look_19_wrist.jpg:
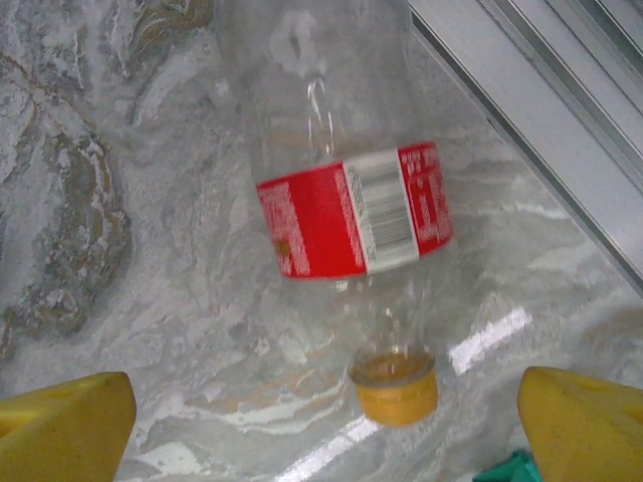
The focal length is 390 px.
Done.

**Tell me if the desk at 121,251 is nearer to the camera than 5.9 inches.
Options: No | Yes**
No

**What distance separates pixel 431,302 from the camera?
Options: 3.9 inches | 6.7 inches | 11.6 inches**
6.7 inches

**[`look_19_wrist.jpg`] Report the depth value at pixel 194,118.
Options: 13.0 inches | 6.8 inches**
6.8 inches

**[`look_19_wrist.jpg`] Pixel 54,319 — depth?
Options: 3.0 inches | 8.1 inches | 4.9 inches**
8.1 inches

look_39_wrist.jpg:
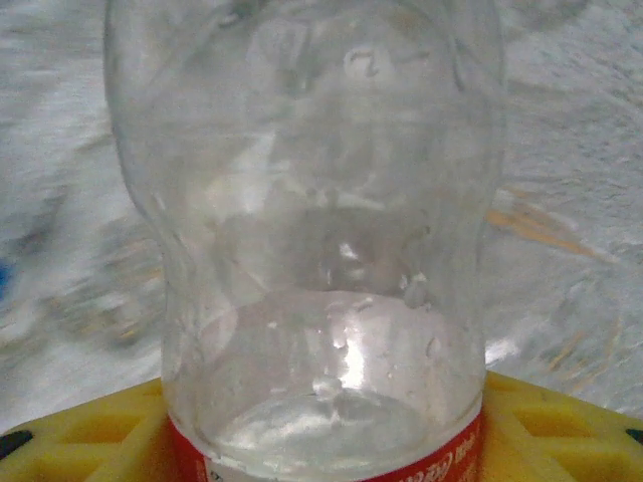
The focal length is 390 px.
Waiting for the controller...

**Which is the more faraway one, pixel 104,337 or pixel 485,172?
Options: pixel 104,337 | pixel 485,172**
pixel 104,337

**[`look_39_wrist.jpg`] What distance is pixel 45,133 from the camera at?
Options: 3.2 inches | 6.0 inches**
6.0 inches

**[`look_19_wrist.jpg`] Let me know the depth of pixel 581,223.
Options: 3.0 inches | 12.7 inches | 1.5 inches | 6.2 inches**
6.2 inches

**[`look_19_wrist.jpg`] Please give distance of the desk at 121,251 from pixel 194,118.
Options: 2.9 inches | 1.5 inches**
2.9 inches

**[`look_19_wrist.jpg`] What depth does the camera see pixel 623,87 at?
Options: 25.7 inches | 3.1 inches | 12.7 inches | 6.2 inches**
6.2 inches

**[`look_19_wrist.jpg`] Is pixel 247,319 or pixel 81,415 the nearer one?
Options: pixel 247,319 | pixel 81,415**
pixel 81,415

